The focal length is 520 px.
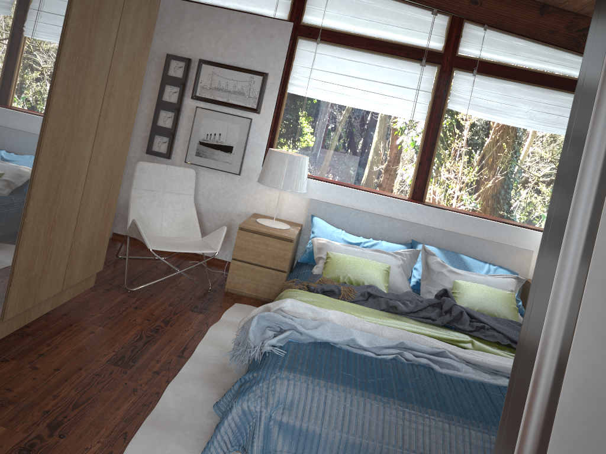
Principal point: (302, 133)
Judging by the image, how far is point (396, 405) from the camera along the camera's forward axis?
212cm

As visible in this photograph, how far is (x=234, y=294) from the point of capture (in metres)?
3.85

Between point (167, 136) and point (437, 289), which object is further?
point (167, 136)

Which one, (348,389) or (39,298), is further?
(39,298)

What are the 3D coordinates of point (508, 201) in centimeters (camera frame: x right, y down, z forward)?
(175, 58, 440)

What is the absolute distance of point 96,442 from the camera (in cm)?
195

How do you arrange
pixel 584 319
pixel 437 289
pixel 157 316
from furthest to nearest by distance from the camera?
pixel 437 289
pixel 157 316
pixel 584 319

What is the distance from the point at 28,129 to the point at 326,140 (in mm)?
2770

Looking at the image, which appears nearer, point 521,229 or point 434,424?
point 434,424

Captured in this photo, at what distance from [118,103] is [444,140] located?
109 inches

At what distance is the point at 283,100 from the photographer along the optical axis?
4.59 m

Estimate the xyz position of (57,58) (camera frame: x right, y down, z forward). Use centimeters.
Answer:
(-105, -32, 221)

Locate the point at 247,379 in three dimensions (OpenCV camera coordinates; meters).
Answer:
(-0.24, 1.05, 2.21)

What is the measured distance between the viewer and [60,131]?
2339 mm

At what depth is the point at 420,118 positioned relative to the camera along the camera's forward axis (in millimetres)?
4440

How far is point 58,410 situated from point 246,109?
108 inches

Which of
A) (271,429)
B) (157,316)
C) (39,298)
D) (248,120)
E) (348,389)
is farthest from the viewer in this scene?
(248,120)

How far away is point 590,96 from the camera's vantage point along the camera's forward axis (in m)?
0.41

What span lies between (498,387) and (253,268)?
1.88 metres

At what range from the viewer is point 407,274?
385 cm

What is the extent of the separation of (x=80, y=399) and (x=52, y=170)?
992mm

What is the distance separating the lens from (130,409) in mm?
2194

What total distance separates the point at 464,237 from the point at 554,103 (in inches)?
53.7
